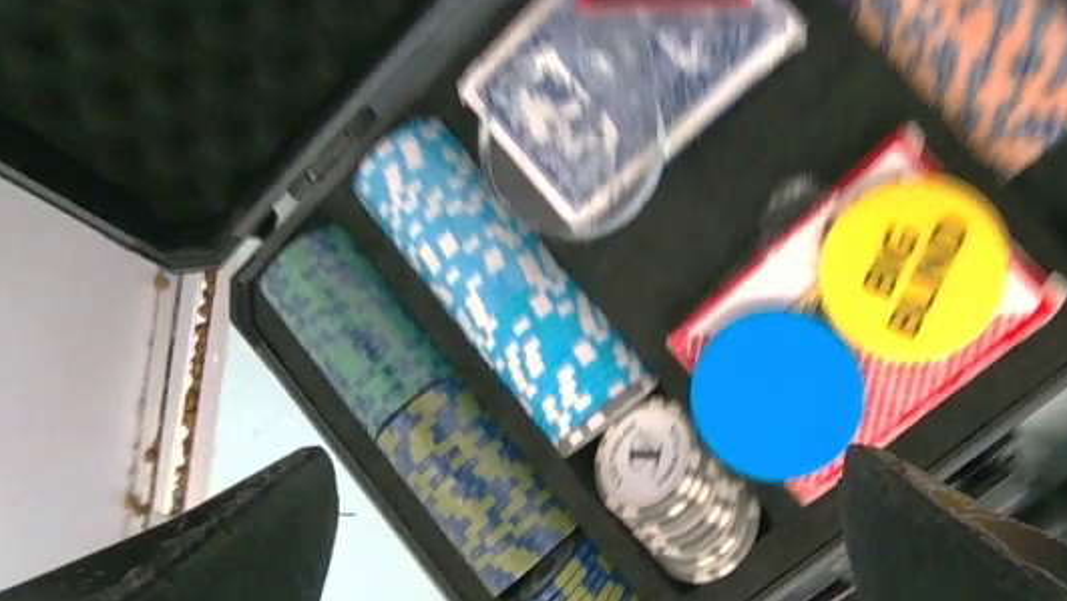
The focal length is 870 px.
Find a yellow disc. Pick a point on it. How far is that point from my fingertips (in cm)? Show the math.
Where the fingertips would meet: at (586, 468), depth: about 14.9 cm
Yellow disc: at (919, 242), depth: about 23.7 cm
Ahead = object depth - fingertip depth = 23.7 - 14.9 = 8.8 cm
Right of the fingertips: about 9.1 cm
Down from the fingertips: about -5.2 cm
Straight-line distance = sqrt(ahead^2 + right^2 + down^2) = sqrt(8.8^2 + 9.1^2 + (-5.2)^2) = 13.7 cm
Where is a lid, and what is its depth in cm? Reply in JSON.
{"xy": [119, 31], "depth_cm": 27.6}
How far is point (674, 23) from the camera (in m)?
0.259
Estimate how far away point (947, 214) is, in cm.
23.5
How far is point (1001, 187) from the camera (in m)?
0.243
